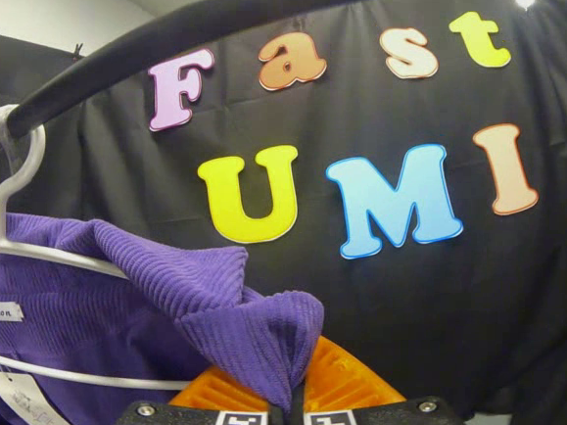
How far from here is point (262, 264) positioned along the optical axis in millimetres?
931

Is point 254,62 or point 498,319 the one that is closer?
point 498,319

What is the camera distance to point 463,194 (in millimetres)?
829

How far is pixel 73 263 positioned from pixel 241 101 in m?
0.984

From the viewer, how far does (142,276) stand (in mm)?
121

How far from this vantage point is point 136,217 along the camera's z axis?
1007 millimetres

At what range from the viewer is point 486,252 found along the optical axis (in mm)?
807

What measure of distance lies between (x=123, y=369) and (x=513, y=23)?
1484 mm

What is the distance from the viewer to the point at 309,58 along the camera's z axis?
96.2 centimetres

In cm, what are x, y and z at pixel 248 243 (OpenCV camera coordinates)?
(-10.8, 10.9, 95.4)

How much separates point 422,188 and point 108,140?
1.141 metres

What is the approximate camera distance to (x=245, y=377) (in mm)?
94

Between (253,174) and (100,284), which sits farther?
(253,174)

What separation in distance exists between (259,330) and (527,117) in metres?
1.128

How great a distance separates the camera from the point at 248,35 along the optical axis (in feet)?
3.344

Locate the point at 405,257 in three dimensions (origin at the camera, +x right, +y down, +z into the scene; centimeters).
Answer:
(35.3, 15.2, 85.4)

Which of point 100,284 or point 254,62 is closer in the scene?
point 100,284

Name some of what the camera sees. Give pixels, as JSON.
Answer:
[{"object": "white tag", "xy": [33, 405]}]
